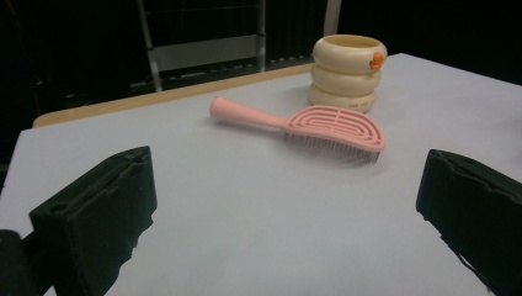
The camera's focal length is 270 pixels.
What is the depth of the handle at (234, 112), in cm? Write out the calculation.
True size ≈ 9.9 cm
Edges: (210, 104), (279, 127)
Size in the image = √((279 - 210)² + (127 - 104)²) = 73 px
Depth = focal length × true size / size in the image = 270 × 9.9 / 73 = 36.6 cm
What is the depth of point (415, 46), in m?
1.01
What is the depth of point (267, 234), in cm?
22.7
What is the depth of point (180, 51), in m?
1.69
